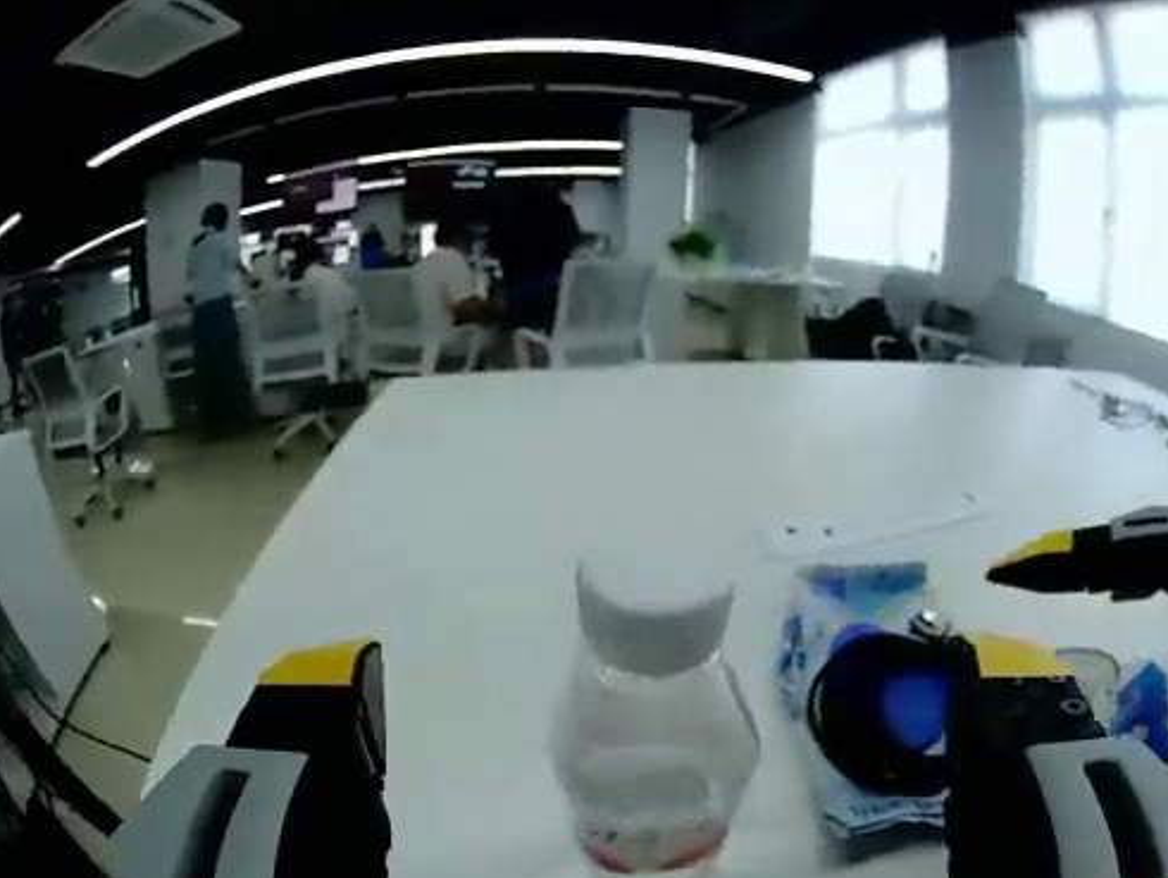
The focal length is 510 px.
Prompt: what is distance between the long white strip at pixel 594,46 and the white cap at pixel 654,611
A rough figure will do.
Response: 436 centimetres

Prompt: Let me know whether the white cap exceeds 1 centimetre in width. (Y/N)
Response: Y

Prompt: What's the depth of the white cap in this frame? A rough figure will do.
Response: 9 centimetres

